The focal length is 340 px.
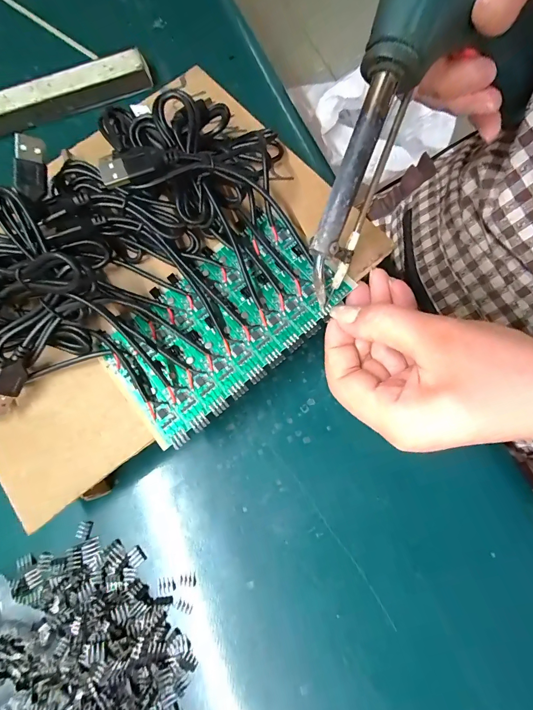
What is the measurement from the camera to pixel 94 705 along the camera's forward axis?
0.17m

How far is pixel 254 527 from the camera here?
200 millimetres

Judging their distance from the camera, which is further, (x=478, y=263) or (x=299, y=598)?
(x=478, y=263)

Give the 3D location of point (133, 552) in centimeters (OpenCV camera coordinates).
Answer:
(-7.9, 11.8, 20.2)

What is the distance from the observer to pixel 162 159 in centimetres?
17.6

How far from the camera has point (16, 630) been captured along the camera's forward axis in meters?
0.18

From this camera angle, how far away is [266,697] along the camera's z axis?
178 mm

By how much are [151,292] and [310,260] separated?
0.10 m

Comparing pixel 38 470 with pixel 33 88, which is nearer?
pixel 38 470

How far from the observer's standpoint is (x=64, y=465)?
18.7 centimetres

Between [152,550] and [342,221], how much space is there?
0.705 ft

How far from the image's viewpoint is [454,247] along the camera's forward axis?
269mm

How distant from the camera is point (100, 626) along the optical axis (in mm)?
183

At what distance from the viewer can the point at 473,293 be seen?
26.3 cm

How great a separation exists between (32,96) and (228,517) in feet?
1.21

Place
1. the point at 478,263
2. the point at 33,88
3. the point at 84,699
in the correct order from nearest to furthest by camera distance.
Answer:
1. the point at 84,699
2. the point at 478,263
3. the point at 33,88

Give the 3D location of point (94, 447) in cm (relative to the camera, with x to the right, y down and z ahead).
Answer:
(-9.5, 5.1, 18.7)

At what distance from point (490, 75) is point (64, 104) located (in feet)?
1.05

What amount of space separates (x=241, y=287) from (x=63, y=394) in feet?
0.39

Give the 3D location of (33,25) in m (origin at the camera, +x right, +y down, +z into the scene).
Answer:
(-0.230, -0.325, 0.338)

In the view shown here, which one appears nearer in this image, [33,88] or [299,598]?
[299,598]

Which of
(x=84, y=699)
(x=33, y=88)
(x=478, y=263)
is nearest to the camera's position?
(x=84, y=699)

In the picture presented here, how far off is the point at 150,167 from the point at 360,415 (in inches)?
6.53
